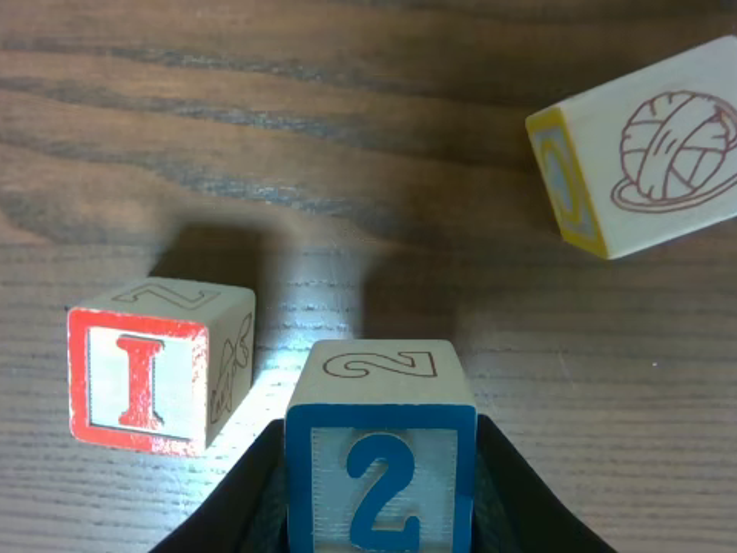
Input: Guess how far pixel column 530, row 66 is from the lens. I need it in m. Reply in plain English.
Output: It's about 0.110m away.
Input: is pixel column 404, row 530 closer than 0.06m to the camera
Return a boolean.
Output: False
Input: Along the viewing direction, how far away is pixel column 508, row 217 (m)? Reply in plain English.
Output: Pixel column 508, row 217 sits about 0.117m away.
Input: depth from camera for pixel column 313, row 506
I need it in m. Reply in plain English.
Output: Close to 0.079m.
